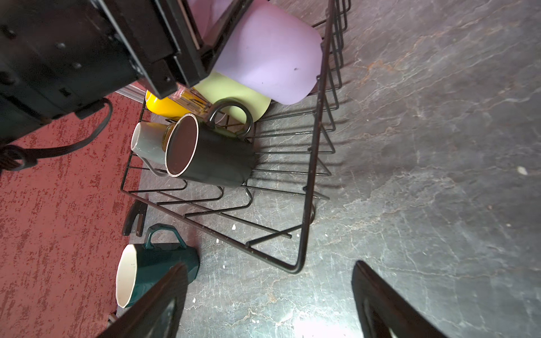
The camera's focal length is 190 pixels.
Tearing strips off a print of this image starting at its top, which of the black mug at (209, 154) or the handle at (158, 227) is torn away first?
the black mug
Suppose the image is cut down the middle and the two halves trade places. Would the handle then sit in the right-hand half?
yes
